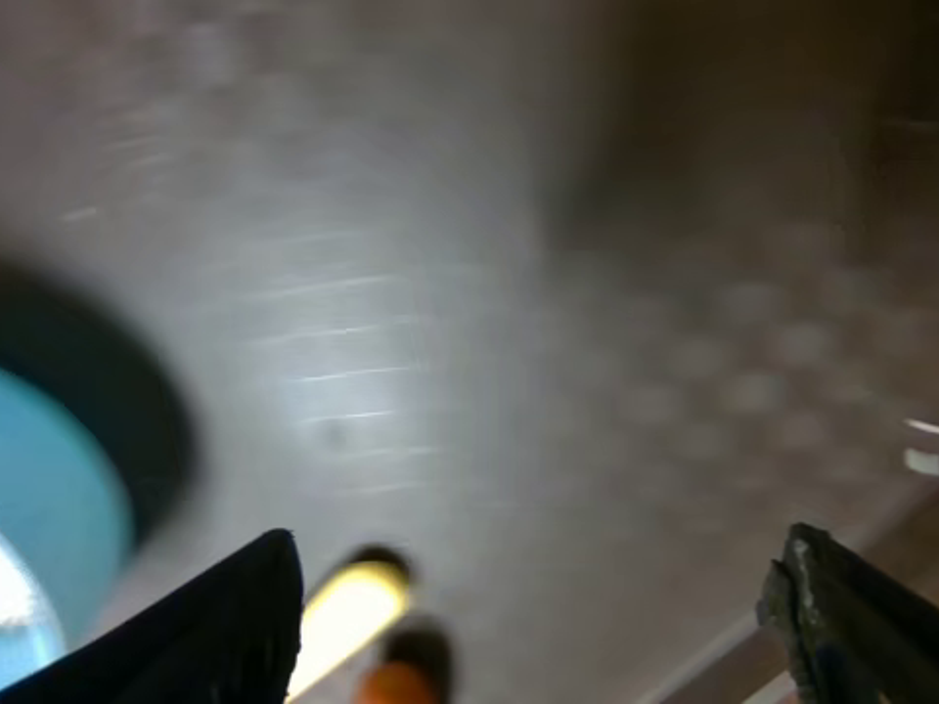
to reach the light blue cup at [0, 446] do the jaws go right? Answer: No.
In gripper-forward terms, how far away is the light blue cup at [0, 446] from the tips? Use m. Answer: 0.061
